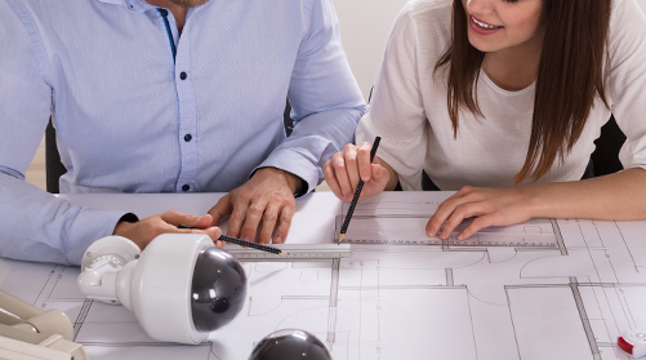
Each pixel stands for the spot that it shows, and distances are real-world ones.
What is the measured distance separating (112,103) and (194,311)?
67 cm

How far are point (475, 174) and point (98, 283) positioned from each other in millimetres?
864

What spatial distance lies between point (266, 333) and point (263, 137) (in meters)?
0.67

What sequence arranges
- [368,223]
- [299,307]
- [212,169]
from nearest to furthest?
1. [299,307]
2. [368,223]
3. [212,169]

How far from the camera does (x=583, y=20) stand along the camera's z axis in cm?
152

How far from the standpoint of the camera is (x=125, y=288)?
45.7 inches

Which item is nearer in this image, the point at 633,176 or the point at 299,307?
the point at 299,307

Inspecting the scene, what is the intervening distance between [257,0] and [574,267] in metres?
0.78

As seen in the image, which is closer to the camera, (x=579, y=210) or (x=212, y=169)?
(x=579, y=210)

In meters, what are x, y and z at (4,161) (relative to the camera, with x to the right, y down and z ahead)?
(-0.54, -0.03, 1.54)

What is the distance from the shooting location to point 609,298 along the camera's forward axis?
1238mm

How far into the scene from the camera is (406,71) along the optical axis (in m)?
1.71

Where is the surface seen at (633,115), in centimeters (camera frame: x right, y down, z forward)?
(55, -11, 159)

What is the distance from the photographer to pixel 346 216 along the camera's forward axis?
4.92 ft

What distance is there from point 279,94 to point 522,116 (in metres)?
0.48

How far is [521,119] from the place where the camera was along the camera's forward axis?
172cm

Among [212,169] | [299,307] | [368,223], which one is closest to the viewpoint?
[299,307]

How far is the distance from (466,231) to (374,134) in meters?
0.40

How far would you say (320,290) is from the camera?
129 cm

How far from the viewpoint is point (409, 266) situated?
134 centimetres

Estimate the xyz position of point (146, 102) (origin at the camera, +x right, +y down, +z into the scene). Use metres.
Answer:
(-0.33, -0.14, 1.68)

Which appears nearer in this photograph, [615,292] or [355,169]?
[615,292]

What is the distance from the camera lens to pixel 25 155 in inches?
62.2
